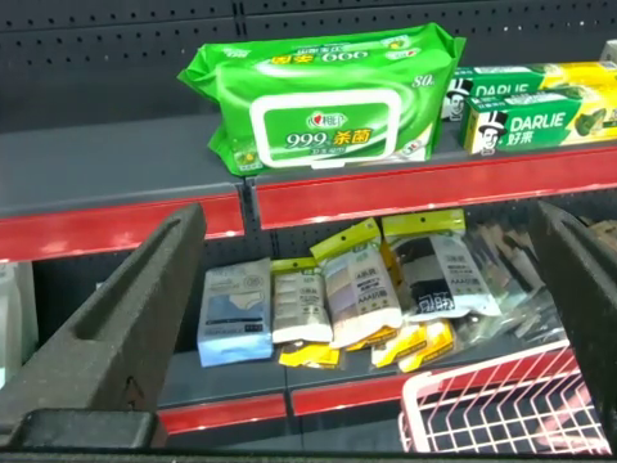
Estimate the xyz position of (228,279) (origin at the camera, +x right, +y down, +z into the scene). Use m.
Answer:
(-0.142, 0.086, 0.772)

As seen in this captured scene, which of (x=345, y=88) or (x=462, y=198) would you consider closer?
(x=345, y=88)

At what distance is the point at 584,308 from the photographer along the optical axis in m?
0.096

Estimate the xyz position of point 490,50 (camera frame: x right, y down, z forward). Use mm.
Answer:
(259, -257, 584)

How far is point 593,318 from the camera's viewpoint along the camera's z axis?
0.092m

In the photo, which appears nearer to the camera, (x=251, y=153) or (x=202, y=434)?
(x=251, y=153)

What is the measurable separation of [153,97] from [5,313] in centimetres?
44.5

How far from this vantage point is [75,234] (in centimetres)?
38.1

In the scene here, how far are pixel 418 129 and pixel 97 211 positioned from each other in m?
0.284

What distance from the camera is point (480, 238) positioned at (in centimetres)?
82.3

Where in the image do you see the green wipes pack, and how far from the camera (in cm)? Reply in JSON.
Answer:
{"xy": [328, 97], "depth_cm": 31.8}

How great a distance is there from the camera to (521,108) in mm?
376

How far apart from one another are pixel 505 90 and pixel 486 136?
6.2 centimetres

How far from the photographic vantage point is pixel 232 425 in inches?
27.97

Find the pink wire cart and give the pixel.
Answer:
[501,412]

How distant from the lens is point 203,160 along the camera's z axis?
41.3 cm

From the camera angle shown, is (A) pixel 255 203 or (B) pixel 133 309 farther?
(A) pixel 255 203

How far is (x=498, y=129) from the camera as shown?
0.383 meters

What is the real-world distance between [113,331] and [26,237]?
35.7cm
